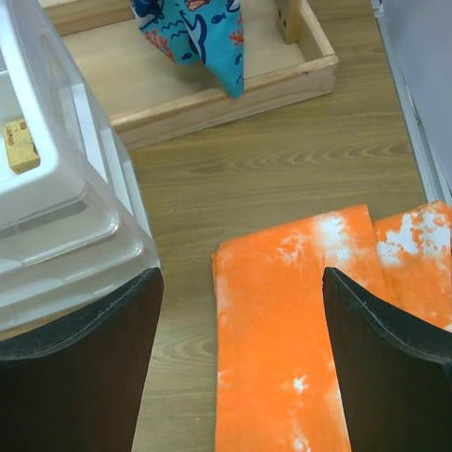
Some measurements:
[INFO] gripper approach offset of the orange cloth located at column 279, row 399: 0.7 inches
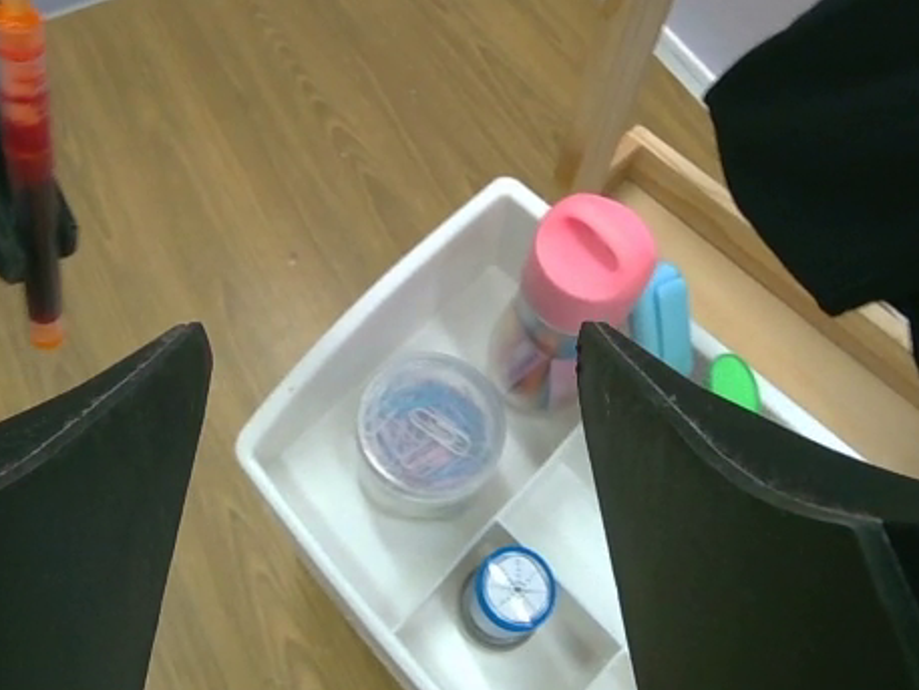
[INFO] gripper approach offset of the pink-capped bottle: 3.2 inches
